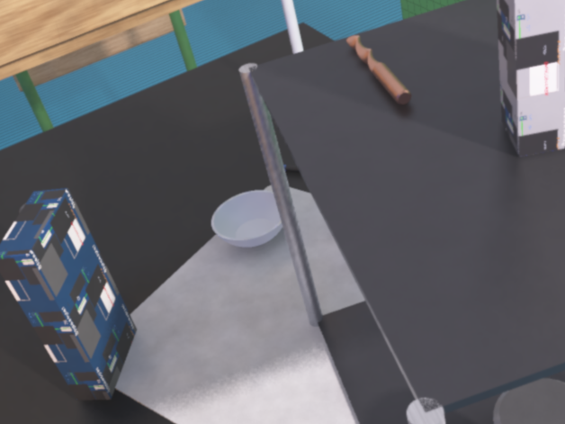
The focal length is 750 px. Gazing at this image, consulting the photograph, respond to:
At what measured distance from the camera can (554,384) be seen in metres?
0.50

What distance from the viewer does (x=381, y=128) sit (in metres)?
0.48

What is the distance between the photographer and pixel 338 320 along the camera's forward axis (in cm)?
75.6

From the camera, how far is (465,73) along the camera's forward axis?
515 mm

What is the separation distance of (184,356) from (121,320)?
7.7cm

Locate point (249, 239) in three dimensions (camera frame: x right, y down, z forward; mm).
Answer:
(-37, 32, 849)

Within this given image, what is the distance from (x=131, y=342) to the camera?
0.80 metres

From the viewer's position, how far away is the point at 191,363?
76.0 cm

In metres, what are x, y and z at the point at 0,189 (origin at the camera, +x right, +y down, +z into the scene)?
(-0.421, -0.034, 1.123)

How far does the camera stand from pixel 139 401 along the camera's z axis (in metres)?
0.74

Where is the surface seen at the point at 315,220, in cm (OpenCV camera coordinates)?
(4.0, 1.0, 89.9)

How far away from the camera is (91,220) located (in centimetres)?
100.6

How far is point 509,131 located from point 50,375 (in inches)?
22.13

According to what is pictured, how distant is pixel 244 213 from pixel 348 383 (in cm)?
30.0

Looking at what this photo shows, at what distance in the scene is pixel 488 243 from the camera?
37.8cm
